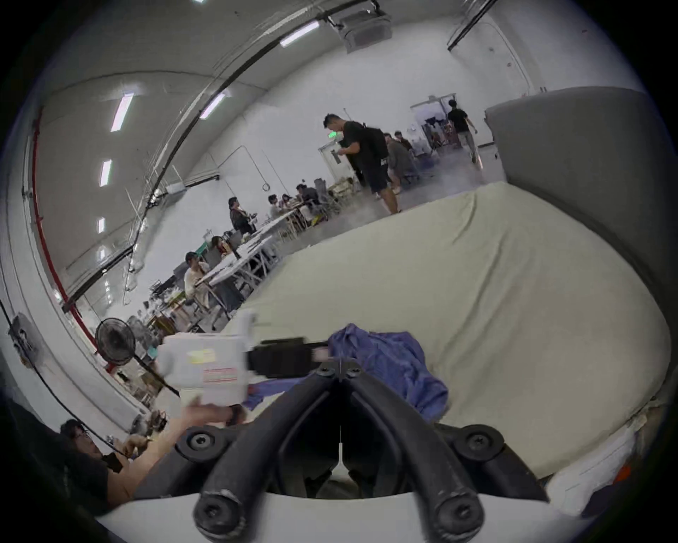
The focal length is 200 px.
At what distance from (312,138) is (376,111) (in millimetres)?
2419

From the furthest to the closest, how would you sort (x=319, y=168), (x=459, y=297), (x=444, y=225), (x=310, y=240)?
(x=319, y=168) > (x=310, y=240) > (x=444, y=225) > (x=459, y=297)

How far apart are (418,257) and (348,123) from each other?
201.2cm

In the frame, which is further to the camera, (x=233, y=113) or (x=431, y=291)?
(x=233, y=113)

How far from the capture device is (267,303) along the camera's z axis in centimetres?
113.5

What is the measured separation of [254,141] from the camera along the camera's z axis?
6.404 metres

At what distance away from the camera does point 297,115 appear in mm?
5616

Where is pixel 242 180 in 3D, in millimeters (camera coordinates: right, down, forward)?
(-4137, -3904, 7456)

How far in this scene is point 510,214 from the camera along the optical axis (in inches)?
25.95

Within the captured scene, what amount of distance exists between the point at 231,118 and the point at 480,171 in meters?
8.508

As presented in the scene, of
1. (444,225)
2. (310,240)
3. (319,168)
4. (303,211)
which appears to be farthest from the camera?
(319,168)

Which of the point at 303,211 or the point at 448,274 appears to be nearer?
the point at 448,274

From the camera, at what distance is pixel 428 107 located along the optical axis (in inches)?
185.28

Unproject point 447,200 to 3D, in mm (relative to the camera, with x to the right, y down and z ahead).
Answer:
(714, -467, 1140)

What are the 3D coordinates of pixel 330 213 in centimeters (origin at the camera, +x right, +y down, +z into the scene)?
(-21.9, -154.9, 519.7)

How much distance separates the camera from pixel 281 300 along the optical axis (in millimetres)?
1074

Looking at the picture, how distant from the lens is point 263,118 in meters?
5.817

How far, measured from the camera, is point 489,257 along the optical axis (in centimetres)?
55.6

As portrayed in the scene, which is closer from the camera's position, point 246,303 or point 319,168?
point 246,303

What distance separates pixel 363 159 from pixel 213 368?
2.389 meters

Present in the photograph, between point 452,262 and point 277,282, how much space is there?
3.625 feet

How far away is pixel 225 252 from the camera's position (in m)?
2.741

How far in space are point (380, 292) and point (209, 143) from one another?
984.2 cm
